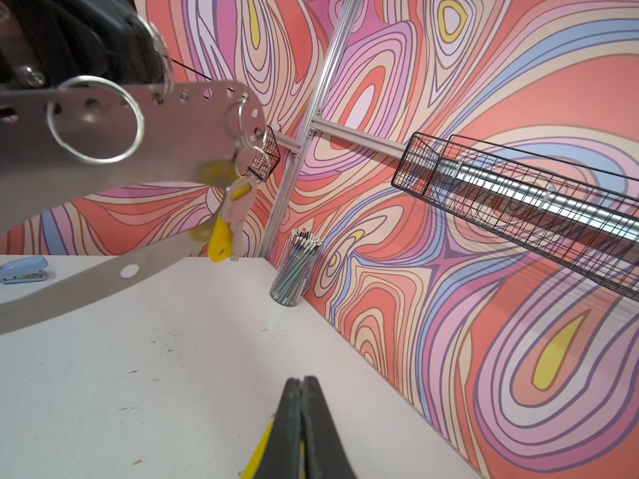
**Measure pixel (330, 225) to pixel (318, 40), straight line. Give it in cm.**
Roughly 50 cm in a straight line.

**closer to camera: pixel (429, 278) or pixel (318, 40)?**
I'd say pixel (429, 278).

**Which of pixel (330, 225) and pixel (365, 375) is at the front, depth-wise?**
Pixel (365, 375) is closer to the camera.

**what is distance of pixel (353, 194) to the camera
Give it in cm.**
Roughly 78 cm.

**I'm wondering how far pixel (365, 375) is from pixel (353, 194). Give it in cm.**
approx 44 cm

